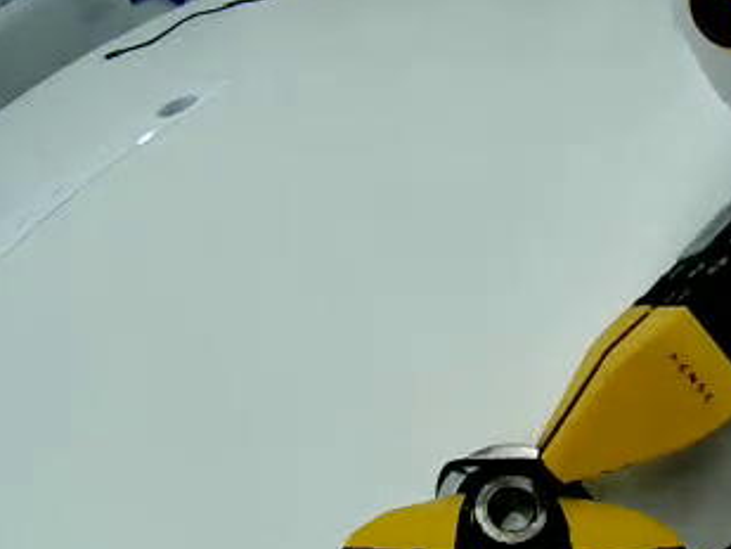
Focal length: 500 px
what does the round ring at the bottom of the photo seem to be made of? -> it looks like shiny silver metal.
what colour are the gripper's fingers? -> mostly yellow
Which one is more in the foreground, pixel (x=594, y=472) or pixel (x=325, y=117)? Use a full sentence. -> In this photo, of pixel (x=594, y=472) and pixel (x=325, y=117), the one closer to the camera is pixel (x=594, y=472).
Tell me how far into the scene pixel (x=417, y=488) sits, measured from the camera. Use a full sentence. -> Pixel (x=417, y=488) is at a depth of 14.6 centimeters.
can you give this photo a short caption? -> robot gripper over a pale, mostly empty surface
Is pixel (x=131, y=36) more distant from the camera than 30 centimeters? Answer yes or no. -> Yes
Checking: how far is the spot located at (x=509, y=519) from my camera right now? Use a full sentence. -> The spot located at (x=509, y=519) lies at roughly 12.3 centimeters from the camera.
